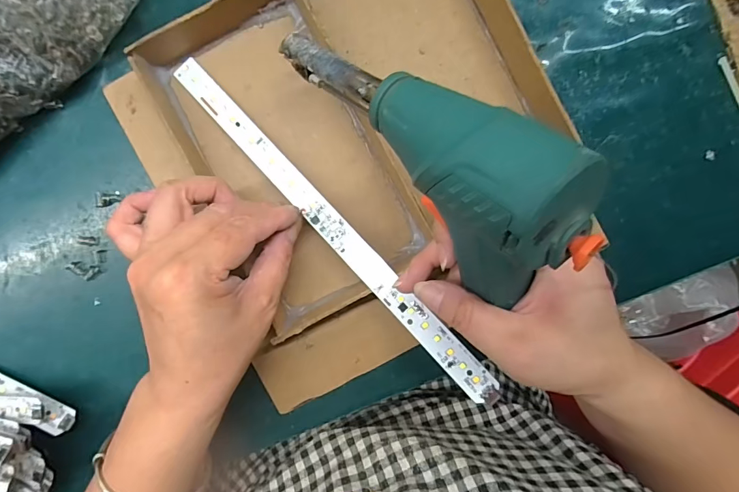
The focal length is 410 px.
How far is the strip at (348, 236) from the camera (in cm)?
25.6
